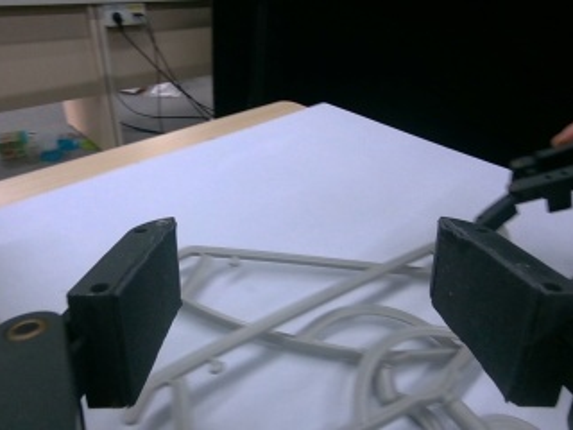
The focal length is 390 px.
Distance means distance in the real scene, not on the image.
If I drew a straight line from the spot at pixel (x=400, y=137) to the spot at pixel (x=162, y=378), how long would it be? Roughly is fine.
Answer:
It's about 526 mm.
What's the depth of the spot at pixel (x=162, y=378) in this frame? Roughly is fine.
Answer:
Close to 261 mm.
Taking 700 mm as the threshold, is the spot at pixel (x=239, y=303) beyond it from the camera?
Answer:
no
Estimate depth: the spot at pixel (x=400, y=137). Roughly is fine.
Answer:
Estimated at 643 mm.
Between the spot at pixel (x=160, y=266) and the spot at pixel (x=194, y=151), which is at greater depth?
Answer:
The spot at pixel (x=194, y=151) lies farther out.
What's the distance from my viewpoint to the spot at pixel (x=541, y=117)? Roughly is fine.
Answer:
It's roughly 933 mm from the lens.
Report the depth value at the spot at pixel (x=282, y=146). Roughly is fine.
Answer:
578 mm.
